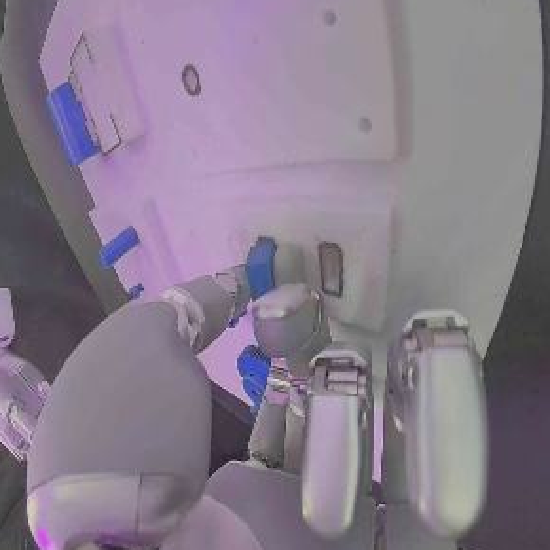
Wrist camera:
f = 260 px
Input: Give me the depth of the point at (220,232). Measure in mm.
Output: ~159 millimeters
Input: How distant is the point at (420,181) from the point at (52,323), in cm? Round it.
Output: ~122 centimeters
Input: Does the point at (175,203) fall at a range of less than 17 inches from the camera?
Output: Yes
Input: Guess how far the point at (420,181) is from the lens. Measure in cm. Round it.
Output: ~9 centimeters
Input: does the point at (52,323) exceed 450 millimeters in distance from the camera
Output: Yes
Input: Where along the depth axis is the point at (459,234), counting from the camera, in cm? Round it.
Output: ~9 centimeters
